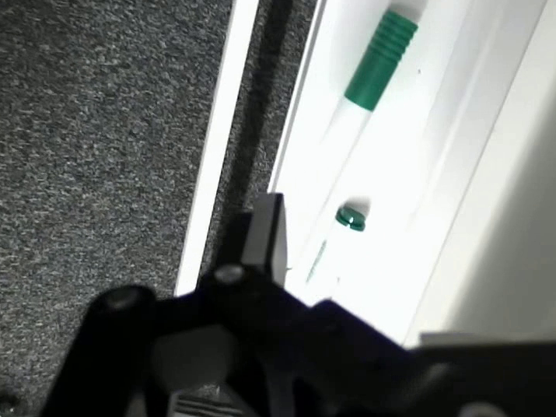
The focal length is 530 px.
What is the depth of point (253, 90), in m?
0.904
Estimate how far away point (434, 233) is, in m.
0.286
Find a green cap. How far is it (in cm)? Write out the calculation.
Location: (395, 29)
Opposite edges: (357, 103), (403, 16)
Apparent span = √((403 - 357)² + (103 - 16)²) = 98 px
True span ≈ 4.4 cm
Distance from the camera = focal length × true span / apparent span = 530 × 4.4 / 98 = 23.8 cm
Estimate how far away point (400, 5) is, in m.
0.245
